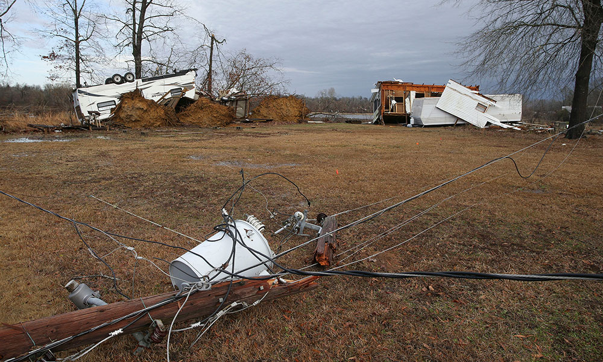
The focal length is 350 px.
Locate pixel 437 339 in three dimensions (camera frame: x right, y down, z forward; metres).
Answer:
(0.98, 1.14, 2.49)

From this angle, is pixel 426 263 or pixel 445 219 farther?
pixel 445 219

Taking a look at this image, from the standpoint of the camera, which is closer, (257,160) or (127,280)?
(127,280)

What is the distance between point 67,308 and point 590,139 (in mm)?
18012

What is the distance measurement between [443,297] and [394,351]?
0.90m

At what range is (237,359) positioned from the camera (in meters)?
2.33

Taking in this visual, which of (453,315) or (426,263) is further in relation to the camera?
(426,263)

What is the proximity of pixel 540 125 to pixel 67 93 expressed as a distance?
116 ft

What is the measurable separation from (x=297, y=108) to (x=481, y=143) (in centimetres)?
1559

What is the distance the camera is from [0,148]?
1128cm

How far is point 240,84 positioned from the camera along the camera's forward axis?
3167 centimetres

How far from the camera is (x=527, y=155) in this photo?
415 inches

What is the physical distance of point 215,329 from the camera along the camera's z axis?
102 inches

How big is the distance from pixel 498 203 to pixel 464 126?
18.5 meters

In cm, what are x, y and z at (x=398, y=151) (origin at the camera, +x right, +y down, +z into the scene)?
(325, -98, 1166)

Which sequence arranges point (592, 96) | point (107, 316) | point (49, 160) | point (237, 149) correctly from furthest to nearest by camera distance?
point (592, 96) → point (237, 149) → point (49, 160) → point (107, 316)

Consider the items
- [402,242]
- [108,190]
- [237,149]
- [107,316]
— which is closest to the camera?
[107,316]

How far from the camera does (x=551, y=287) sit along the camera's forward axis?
3127mm

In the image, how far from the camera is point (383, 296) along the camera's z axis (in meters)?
3.05

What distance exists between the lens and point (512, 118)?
23.9m

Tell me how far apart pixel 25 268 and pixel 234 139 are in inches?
473

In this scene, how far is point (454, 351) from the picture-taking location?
2.38 meters

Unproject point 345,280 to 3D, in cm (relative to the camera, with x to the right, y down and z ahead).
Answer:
(42, 95, 333)
